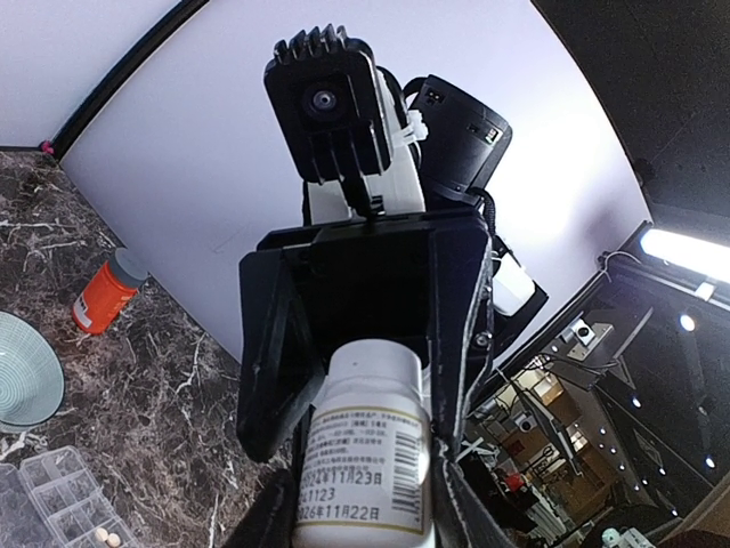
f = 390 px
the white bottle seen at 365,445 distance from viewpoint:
3.3 in
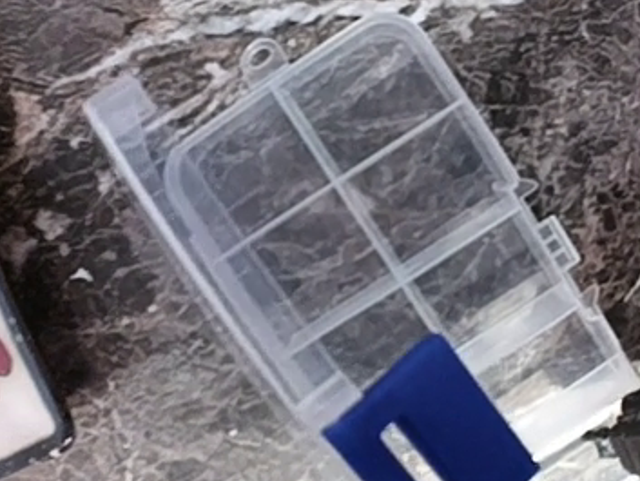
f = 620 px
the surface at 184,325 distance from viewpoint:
6.1 in
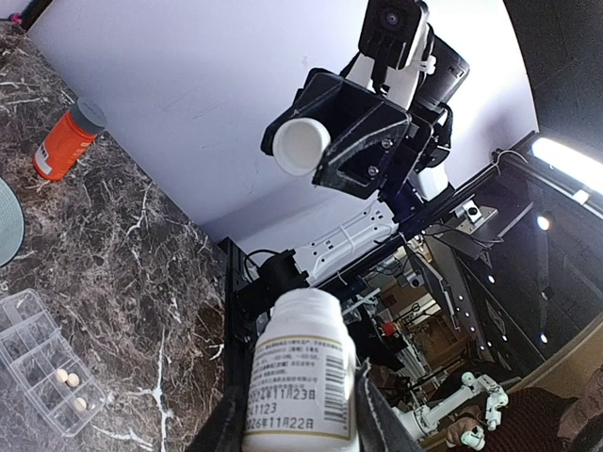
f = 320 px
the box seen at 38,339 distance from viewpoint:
8.6 in
